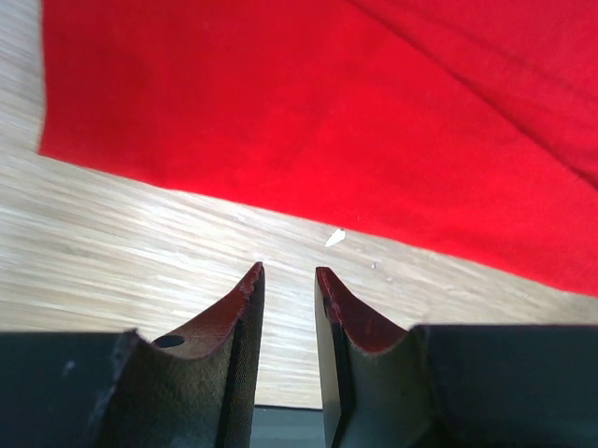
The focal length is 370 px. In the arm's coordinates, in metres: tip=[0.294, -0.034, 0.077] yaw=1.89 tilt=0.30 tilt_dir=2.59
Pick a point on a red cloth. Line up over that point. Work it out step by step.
Red cloth: pixel (426, 123)
Spot straight below the gripper: (265, 187)
Error right in the image ≈ 0.087 m
Error up in the image ≈ 0.029 m
Image right, in the arm's axes = (cos(yaw), sin(yaw)) = (cos(1.89), sin(1.89)) = (-0.314, 0.949)
Image up, in the arm's axes = (-sin(yaw), cos(yaw)) = (-0.949, -0.314)
Move = error right * image right + error up * image up = 0.087 * (-0.314, 0.949) + 0.029 * (-0.949, -0.314) = (-0.055, 0.073) m
Goal = tip + move = (0.294, -0.034) + (-0.055, 0.073) = (0.239, 0.039) m
Distance to move = sqrt((-0.055)^2 + 0.073^2) = 0.091 m
Lined up before the move (within 0.02 m)? 0.091 >= 0.02, so no
